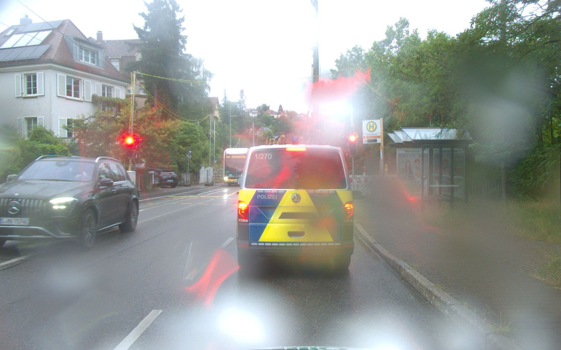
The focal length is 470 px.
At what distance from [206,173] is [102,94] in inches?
538

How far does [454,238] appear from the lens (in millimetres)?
10334

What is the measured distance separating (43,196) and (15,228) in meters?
0.78

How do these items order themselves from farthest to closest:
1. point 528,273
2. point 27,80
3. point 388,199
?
point 27,80 → point 388,199 → point 528,273

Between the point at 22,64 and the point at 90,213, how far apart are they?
1176 inches

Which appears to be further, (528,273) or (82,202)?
(82,202)

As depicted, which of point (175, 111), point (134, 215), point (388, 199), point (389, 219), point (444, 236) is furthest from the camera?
point (175, 111)

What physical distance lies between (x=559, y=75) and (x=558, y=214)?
3817 millimetres

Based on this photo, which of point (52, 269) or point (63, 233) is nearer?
point (52, 269)

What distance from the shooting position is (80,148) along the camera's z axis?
29089 mm

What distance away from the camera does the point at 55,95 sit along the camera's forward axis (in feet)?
111

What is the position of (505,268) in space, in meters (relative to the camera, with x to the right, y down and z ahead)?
(3.22, 1.34, 6.87)

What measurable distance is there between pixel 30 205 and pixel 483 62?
12.4 metres

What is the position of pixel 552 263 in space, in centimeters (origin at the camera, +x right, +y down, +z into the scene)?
(348, 114, 614)

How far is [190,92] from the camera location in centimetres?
5095

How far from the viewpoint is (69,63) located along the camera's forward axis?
35028mm

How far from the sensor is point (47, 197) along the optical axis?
8726 mm

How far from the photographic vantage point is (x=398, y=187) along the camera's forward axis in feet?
62.3

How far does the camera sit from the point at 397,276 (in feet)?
22.8

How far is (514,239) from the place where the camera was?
33.0ft

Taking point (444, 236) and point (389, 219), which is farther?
point (389, 219)

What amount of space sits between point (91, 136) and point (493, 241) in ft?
82.2

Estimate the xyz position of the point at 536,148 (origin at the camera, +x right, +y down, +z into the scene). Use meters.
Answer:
(9.43, -0.86, 17.70)
